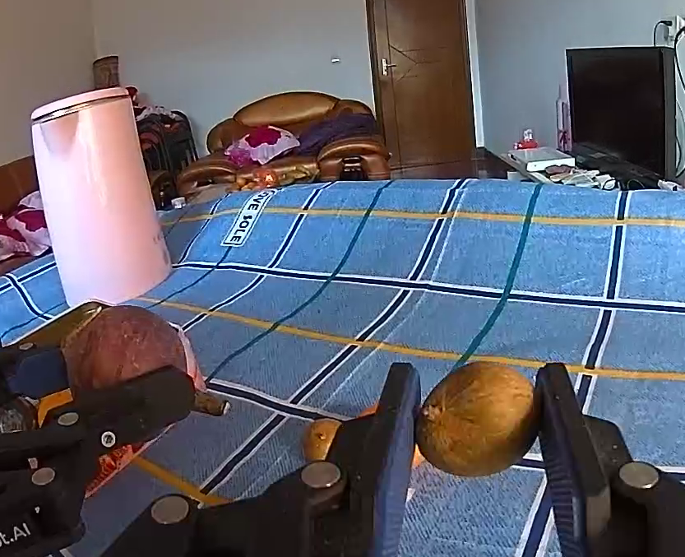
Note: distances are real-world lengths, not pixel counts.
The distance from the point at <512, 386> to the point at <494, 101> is 4.160 meters.
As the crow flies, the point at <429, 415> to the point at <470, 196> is 0.362 meters.
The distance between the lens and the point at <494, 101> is 3.811 meters.
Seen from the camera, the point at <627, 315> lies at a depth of 0.303 meters.
